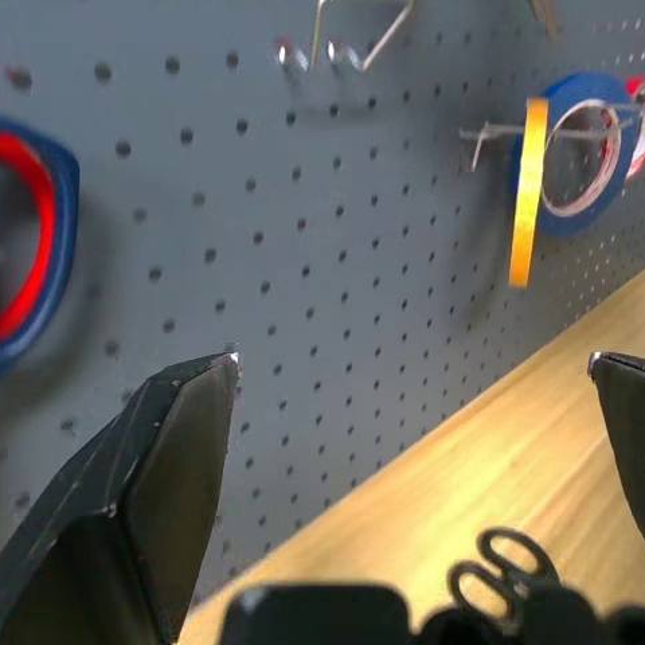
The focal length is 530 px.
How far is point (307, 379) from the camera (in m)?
0.29
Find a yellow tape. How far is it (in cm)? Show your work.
Location: (536, 106)
Endpoints: (517, 285), (539, 98)
Apparent span = sqrt((539 - 517)^2 + (285 - 98)^2) = 188 px
Actual span: about 10.9 cm
Distance = focal length * actual span / apparent span = 530 * 10.9 / 188 = 30.7 cm
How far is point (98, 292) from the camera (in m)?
0.19
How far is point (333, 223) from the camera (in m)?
0.27
